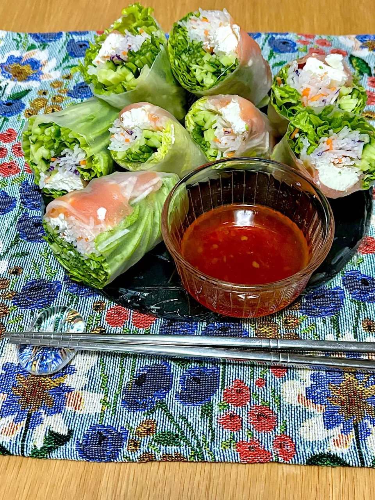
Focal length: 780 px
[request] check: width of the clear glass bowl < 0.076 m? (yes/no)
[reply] No
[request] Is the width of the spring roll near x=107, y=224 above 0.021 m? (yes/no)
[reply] Yes
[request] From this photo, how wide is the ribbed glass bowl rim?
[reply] 0.091 m
